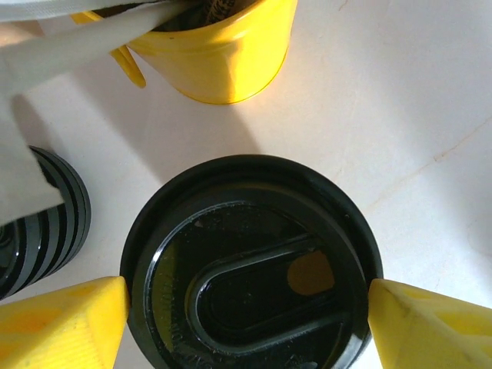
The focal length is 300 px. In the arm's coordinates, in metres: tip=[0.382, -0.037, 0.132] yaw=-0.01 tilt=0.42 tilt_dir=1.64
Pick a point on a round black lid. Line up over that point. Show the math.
Round black lid: at (250, 265)
Spot straight below the gripper: (248, 292)
Offset right in the picture ≈ 0.001 m
Offset up in the picture ≈ 0.010 m
Picture right, in the arm's axes = (cos(yaw), sin(yaw)) = (cos(-0.01), sin(-0.01)) = (1.000, -0.010)
Picture up, in the arm's axes = (-sin(yaw), cos(yaw)) = (0.010, 1.000)
Move = offset right × picture right + offset up × picture up = 0.001 × (1.000, -0.010) + 0.010 × (0.010, 1.000) = (0.001, 0.010) m
New position = tip + move = (0.382, -0.037) + (0.001, 0.010) = (0.383, -0.027) m
Distance to move = √(0.001² + 0.010²) = 0.010 m
Already lined up (within 0.02 m)? 0.010 < 0.02, so yes
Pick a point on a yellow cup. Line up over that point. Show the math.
Yellow cup: at (224, 54)
Spot straight below the gripper: (248, 292)
Offset right in the picture ≈ -0.010 m
Offset up in the picture ≈ 0.082 m
Picture right, in the arm's axes = (cos(yaw), sin(yaw)) = (cos(-0.01), sin(-0.01)) = (1.000, -0.010)
Picture up, in the arm's axes = (-sin(yaw), cos(yaw)) = (0.010, 1.000)
Move = offset right × picture right + offset up × picture up = -0.010 × (1.000, -0.010) + 0.082 × (0.010, 1.000) = (-0.009, 0.082) m
New position = tip + move = (0.382, -0.037) + (-0.009, 0.082) = (0.373, 0.045) m
Distance to move = √((-0.009)² + 0.082²) = 0.082 m
Already lined up (within 0.02 m)? 0.082 ≥ 0.02, so no
